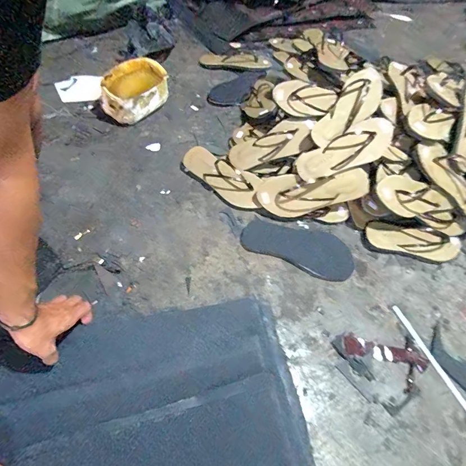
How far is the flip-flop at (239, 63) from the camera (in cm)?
112.0
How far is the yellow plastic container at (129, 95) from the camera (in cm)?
90.8
